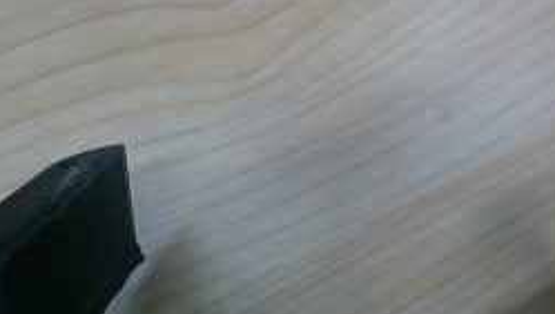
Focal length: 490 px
Work out how far pixel [420, 72] is from the camera's viewpoint. In centimetres, please.
~12.1 cm.
Give me the direct distance from pixel [203, 286] to pixel [511, 54]. In centimetres, please.
~9.5 cm.
Checking: how far is pixel [25, 61] from my camera right now, in centimetres?
~13.3 cm.
Along the viewing direction, how far away is pixel [266, 21], in centimetres?
~13.2 cm.
From the viewpoint of this shot, is pixel [344, 112] under 5 cm away?
No.
Judge whether pixel [203, 286] lies more than 5.1 cm away from the camera.
Yes.
